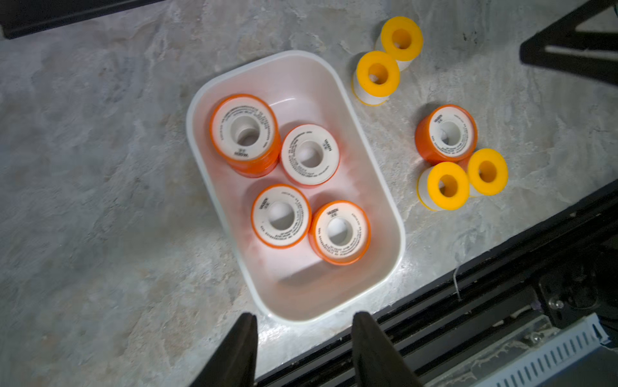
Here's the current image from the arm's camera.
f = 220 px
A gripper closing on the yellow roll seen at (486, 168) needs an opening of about 0.055 m.
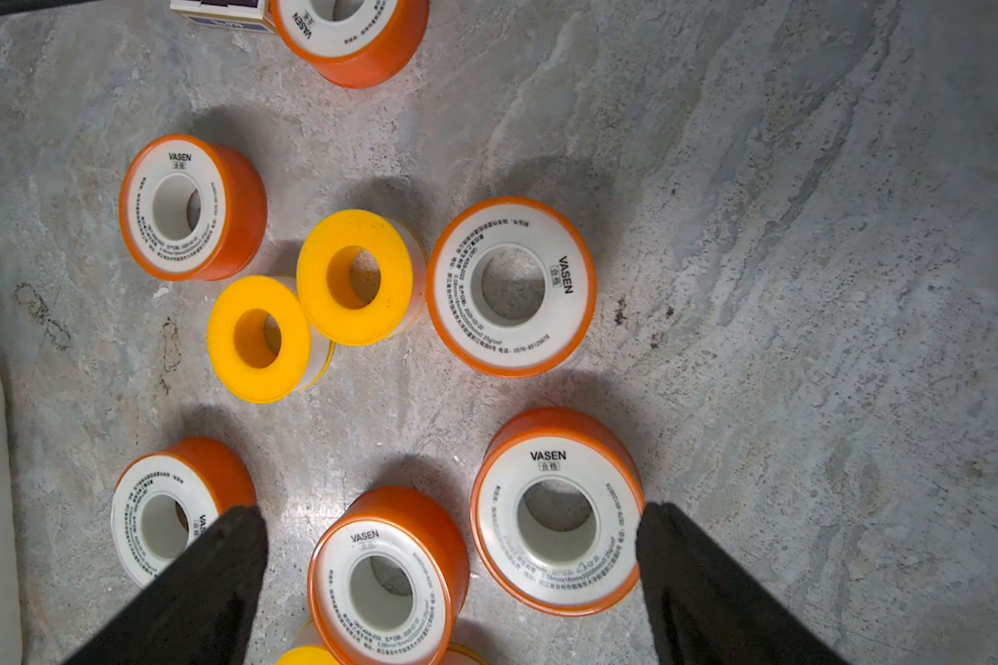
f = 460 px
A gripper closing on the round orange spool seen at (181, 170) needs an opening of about 0.075 m.
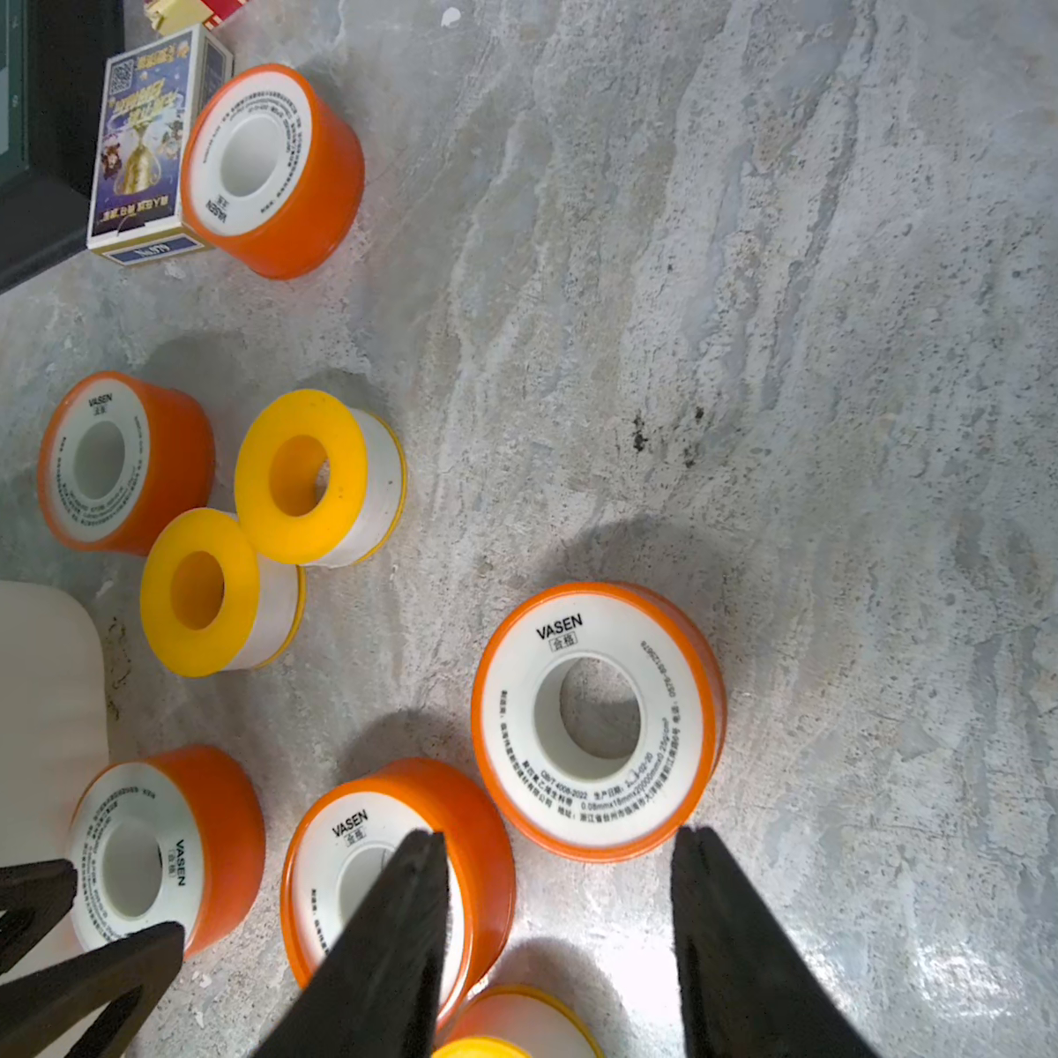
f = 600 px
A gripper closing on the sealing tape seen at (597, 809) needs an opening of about 0.069 m.
